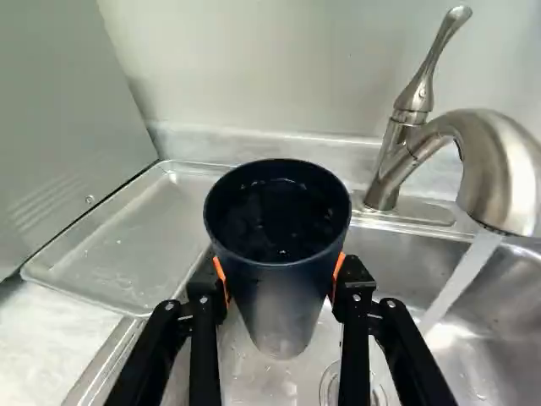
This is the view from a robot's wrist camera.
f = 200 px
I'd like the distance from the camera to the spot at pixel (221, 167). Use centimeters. 45.8
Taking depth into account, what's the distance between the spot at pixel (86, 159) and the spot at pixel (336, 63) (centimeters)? 44.3
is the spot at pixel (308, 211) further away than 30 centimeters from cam no
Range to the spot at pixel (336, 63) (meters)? 0.339
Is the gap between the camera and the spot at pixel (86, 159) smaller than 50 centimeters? yes
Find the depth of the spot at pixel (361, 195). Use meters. 0.387
